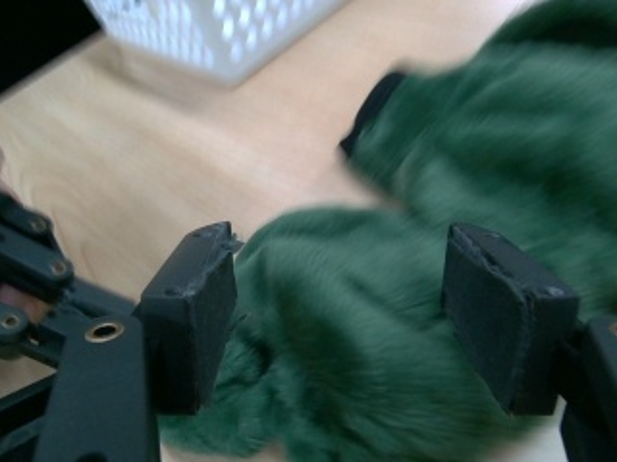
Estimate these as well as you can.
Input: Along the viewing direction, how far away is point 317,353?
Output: 136 mm
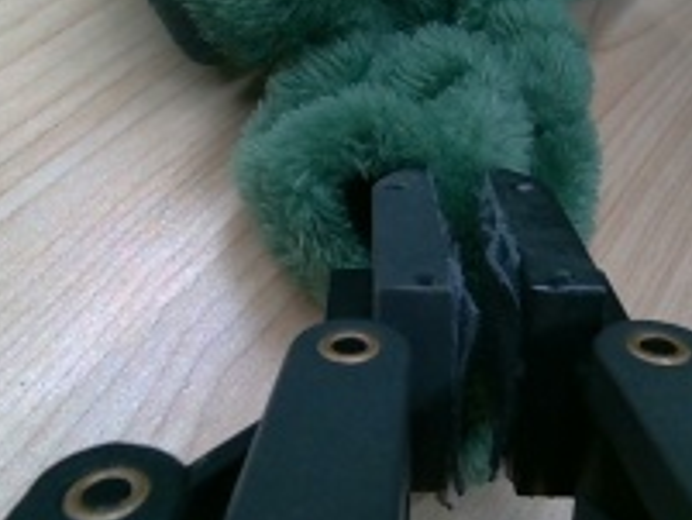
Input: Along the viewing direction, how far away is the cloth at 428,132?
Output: 101 mm
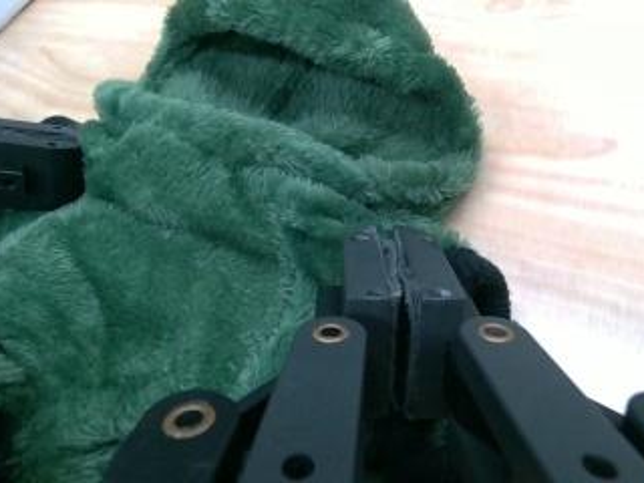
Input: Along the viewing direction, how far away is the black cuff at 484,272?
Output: 88 mm
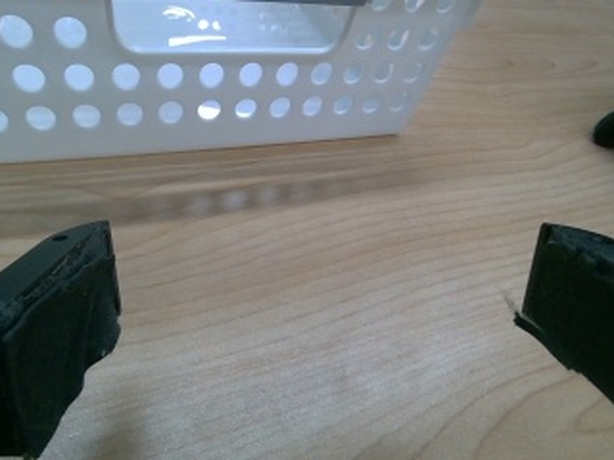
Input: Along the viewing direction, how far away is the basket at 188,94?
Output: 154 mm
